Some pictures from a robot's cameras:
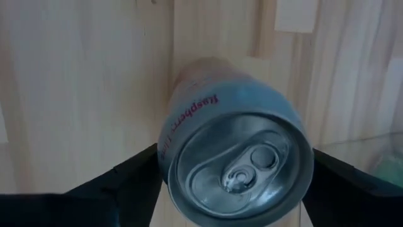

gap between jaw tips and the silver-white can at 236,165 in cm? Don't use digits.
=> Three centimetres
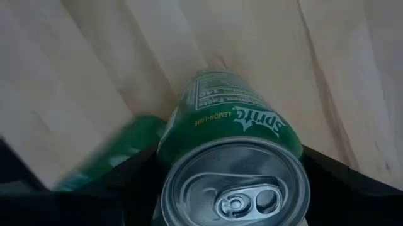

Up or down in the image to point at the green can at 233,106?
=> Up
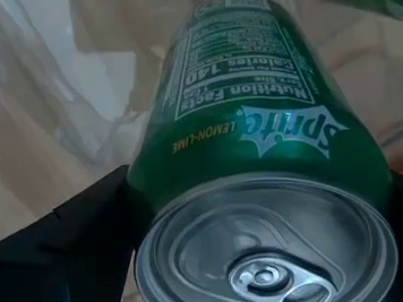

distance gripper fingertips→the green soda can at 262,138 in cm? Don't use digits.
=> Four centimetres
